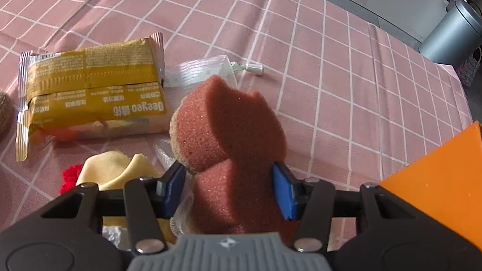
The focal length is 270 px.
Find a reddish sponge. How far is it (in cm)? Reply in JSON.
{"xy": [230, 135], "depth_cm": 12.6}
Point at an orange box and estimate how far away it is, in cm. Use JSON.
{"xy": [450, 185], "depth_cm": 11.9}
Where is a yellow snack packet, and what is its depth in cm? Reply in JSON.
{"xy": [94, 85], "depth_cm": 16.5}
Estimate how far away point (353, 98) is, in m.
0.262
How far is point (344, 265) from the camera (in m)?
0.049
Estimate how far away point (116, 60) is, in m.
0.179
